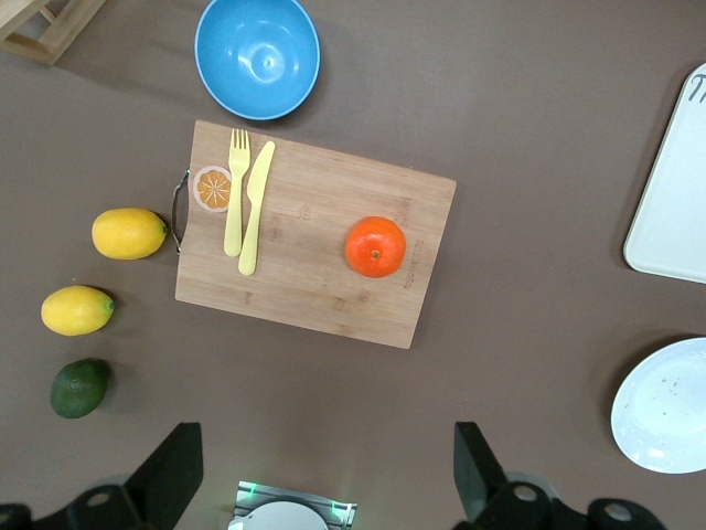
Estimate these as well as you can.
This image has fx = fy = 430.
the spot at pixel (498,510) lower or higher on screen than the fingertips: Lower.
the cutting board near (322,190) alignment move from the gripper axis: 0.033 m to the left, 0.128 m up.
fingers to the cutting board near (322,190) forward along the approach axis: 0.384 m.
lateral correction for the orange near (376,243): 0.033 m to the right.
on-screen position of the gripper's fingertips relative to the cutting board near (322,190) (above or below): Below.
